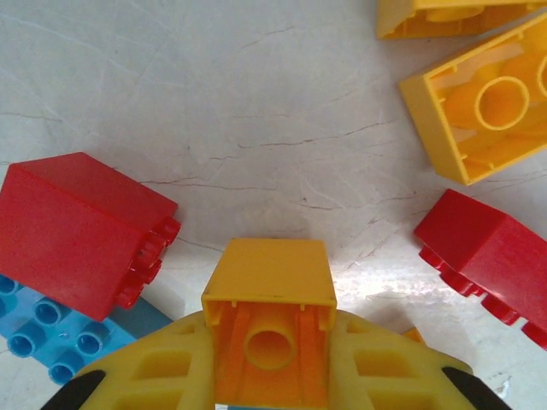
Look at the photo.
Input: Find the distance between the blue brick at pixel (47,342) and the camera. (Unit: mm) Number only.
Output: 112
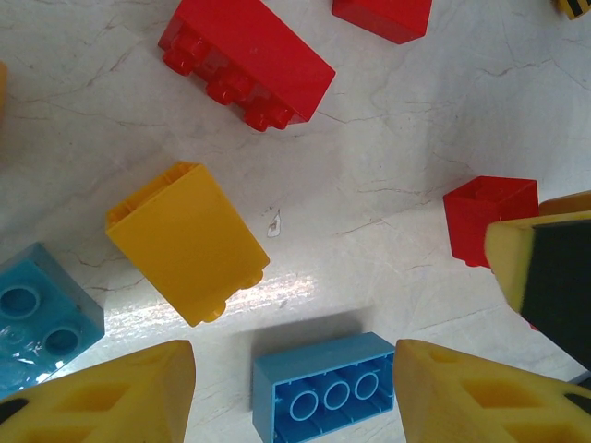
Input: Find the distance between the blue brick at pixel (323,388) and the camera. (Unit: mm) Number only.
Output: 150
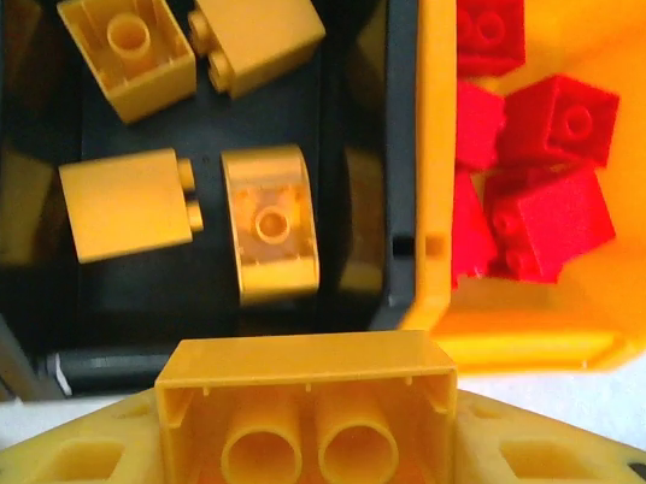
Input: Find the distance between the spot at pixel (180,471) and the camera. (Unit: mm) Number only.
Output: 74
